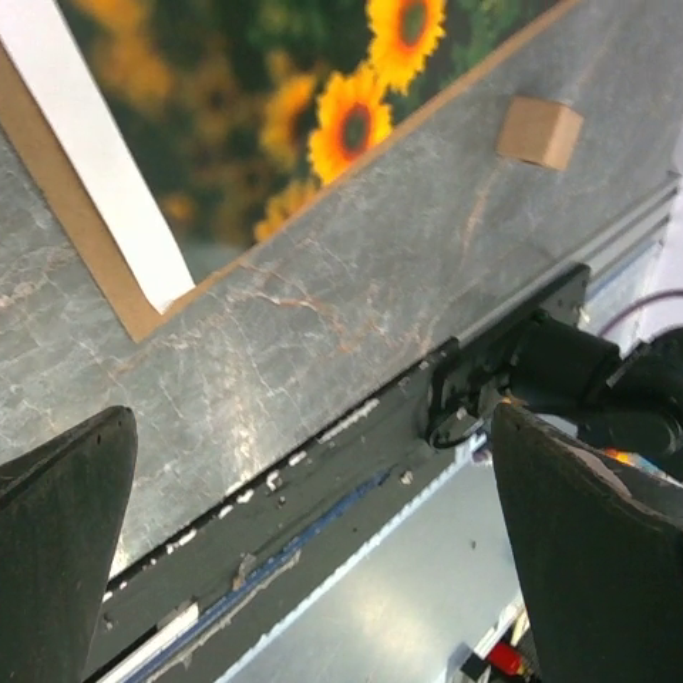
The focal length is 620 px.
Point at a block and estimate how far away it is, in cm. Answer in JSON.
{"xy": [541, 128], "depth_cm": 31.4}
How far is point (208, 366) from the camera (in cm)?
24.1
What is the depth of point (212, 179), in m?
0.205
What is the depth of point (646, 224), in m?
0.582
